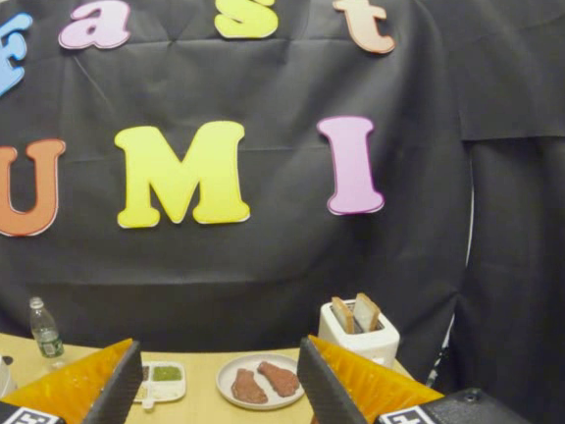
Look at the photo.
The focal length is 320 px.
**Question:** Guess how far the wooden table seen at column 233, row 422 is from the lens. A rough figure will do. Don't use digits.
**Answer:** Forty-six centimetres.

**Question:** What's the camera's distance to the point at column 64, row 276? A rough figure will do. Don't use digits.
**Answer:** Seventy-one centimetres.

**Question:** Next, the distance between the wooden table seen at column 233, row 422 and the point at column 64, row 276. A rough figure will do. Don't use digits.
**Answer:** Sixty-four centimetres.

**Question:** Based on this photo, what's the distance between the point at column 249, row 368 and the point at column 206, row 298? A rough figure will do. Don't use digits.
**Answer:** Twenty-six centimetres.

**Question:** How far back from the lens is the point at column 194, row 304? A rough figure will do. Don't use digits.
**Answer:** Eighty centimetres.

